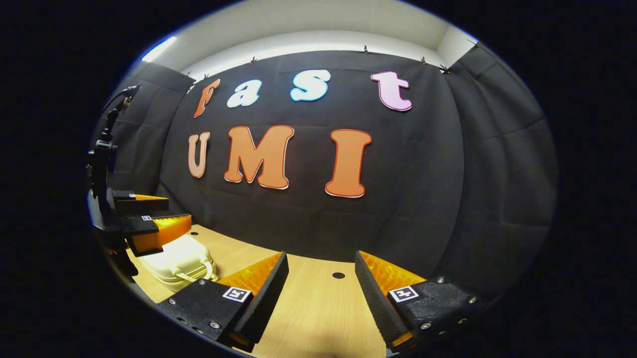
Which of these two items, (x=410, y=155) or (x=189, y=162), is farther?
(x=189, y=162)

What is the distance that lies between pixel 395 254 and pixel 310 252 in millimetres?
393

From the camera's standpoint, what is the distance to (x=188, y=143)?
2.364 ft

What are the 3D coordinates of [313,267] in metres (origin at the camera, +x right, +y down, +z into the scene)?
(-0.029, 0.403, 0.598)

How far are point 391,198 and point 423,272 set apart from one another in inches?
19.33

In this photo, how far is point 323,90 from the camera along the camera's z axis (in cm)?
59.2

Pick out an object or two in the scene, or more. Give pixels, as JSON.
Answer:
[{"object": "closed cream suitcase", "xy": [179, 263]}, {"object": "desk", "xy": [313, 308]}]

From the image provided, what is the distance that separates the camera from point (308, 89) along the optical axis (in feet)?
1.982

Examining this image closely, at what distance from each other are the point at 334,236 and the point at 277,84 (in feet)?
2.817

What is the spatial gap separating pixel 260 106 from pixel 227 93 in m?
0.334

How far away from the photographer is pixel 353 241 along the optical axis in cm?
63.5

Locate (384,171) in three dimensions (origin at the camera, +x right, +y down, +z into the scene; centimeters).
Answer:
(25.2, -5.8, 58.4)

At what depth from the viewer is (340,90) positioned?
22.83 inches

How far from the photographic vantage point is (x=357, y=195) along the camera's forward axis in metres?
0.608

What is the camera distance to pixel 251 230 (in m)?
0.710

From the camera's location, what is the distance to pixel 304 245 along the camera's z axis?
2.208 feet

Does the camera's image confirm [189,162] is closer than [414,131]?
No
